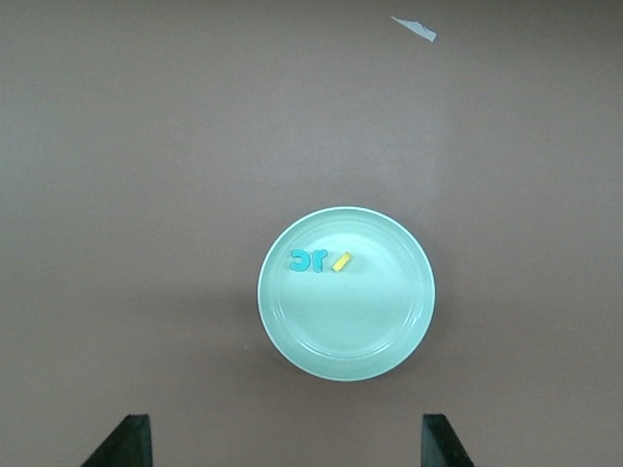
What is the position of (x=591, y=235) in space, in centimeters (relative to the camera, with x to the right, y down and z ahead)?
(32.2, 0.3, 52.0)

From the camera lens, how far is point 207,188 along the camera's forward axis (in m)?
0.54

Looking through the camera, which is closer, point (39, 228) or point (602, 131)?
point (602, 131)

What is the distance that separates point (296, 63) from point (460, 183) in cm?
23.3

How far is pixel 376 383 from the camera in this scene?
0.54 meters

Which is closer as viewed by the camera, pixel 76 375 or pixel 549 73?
pixel 549 73

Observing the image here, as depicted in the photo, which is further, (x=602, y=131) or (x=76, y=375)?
(x=76, y=375)

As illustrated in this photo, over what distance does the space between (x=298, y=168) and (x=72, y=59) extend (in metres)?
0.29

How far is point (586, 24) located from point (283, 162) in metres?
0.37

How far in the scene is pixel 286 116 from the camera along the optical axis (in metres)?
0.53

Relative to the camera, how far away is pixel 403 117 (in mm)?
525

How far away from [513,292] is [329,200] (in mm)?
240

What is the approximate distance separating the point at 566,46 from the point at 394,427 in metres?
0.48

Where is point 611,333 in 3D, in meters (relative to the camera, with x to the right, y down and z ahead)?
(0.351, 0.118, 0.523)

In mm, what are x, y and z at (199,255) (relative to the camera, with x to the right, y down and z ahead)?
(-132, 27, 542)

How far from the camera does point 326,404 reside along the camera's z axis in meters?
0.54

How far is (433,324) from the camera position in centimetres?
53.2

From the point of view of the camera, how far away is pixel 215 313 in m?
0.54

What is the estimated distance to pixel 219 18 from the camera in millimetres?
530

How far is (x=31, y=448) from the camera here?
560 millimetres

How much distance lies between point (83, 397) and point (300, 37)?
19.79 inches
